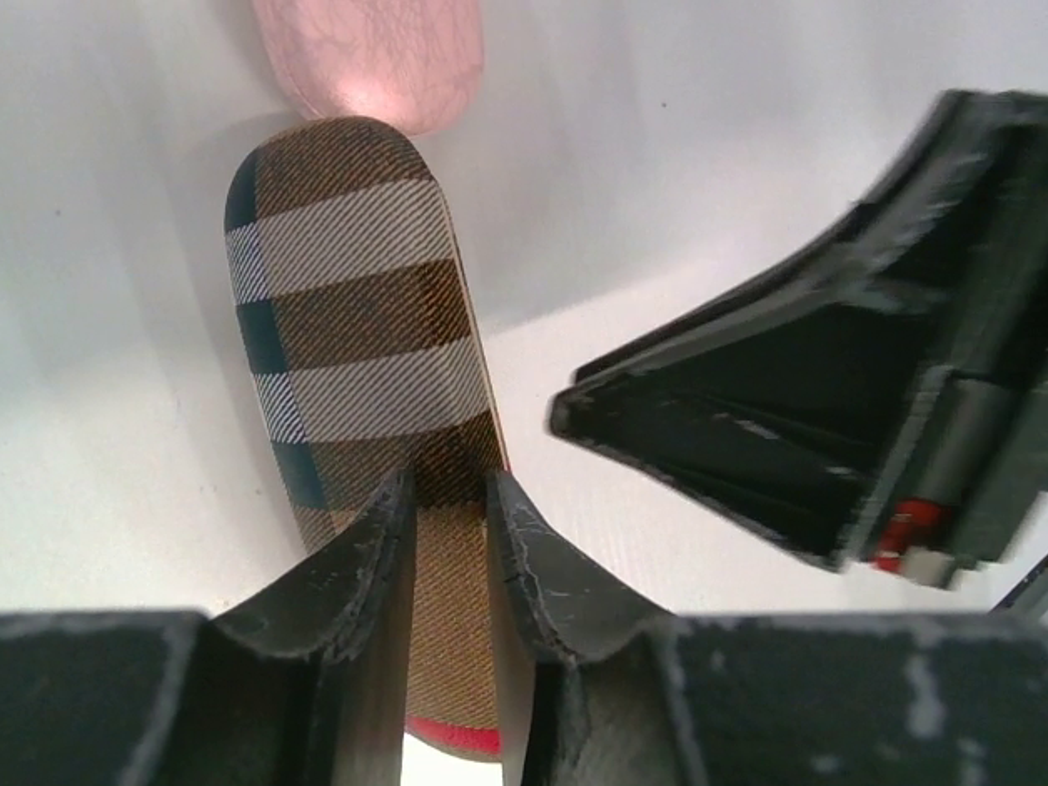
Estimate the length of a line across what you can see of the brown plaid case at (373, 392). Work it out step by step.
Real size: about 14.1 cm
Edges: (310, 123), (459, 753)
Size in pixels = sqrt((459 - 310)^2 + (753 - 123)^2) = 647 px
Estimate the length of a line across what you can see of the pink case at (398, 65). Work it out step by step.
Real size: about 5.7 cm
Edges: (272, 65), (481, 65)
Size in pixels = 481 - 272 = 209 px
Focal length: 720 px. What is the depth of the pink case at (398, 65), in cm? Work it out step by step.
Depth = focal length * real size / size in pixels = 720 * 5.7 / 209 = 19.6 cm
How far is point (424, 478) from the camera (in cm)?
14.8
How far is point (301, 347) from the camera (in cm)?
15.1
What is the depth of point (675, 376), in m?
0.178
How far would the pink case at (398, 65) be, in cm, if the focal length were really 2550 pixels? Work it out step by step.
Depth = focal length * real size / size in pixels = 2550 * 5.7 / 209 = 69.5 cm
